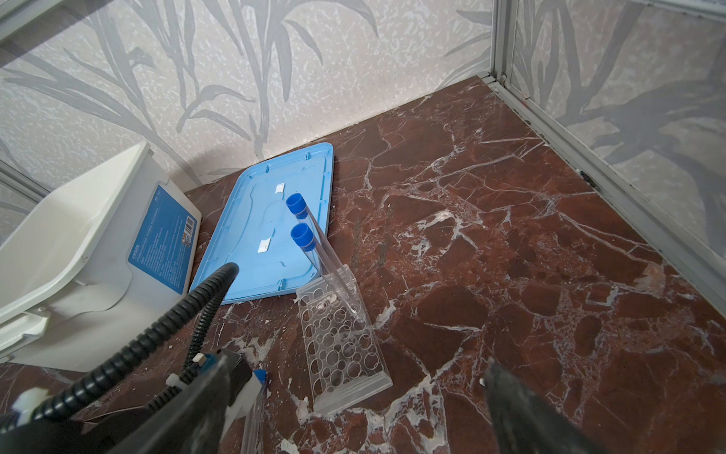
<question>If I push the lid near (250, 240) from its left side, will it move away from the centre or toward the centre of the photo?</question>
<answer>toward the centre</answer>
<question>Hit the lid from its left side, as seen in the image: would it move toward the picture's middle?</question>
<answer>yes</answer>
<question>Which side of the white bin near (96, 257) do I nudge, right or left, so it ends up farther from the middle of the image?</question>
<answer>right</answer>
